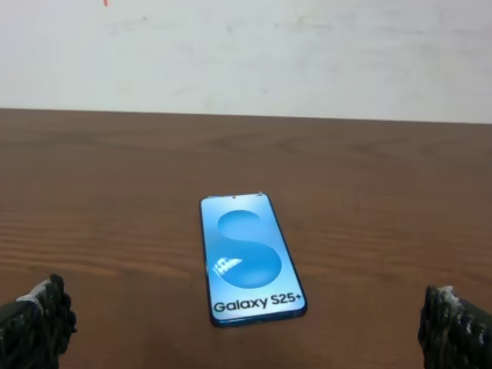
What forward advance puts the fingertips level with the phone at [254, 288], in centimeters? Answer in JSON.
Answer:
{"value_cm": 16.0}
